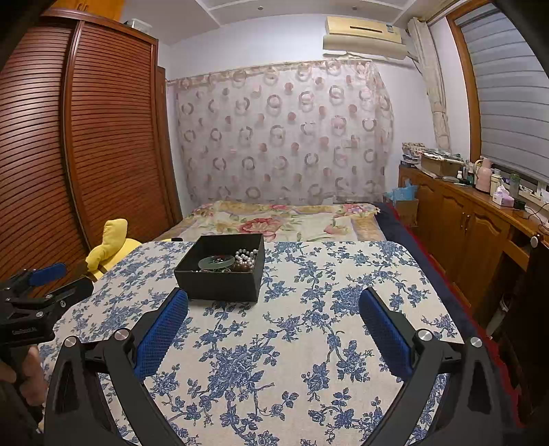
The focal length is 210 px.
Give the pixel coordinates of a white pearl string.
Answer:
(245, 257)

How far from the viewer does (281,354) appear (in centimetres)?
22.1

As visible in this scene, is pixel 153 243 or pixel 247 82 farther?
pixel 247 82

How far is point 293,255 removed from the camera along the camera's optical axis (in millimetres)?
425

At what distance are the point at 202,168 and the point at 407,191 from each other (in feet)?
6.90

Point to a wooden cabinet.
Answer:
(474,233)

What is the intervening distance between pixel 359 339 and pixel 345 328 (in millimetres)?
27

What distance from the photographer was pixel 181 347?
228 mm

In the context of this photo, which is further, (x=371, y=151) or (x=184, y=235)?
(x=371, y=151)

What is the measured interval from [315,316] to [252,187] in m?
2.06

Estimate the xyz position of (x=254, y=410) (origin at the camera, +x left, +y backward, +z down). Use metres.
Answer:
(0.019, -0.154, 0.179)

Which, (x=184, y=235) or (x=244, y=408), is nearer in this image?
(x=244, y=408)

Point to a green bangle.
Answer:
(216, 262)

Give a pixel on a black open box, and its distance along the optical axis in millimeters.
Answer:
(216, 285), 298 millimeters

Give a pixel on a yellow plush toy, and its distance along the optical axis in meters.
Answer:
(110,245), 0.581 meters

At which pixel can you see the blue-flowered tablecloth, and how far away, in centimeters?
(309, 326), 25.6 centimeters

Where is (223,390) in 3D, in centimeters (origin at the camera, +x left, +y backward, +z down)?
(5.4, -17.6, 17.1)

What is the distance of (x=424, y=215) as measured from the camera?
1.47 metres

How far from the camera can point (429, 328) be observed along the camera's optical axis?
8.19 inches

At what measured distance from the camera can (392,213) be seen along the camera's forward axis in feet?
4.09

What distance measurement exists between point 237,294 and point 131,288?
234 millimetres

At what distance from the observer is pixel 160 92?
160.6 cm

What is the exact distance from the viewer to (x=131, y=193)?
987 millimetres
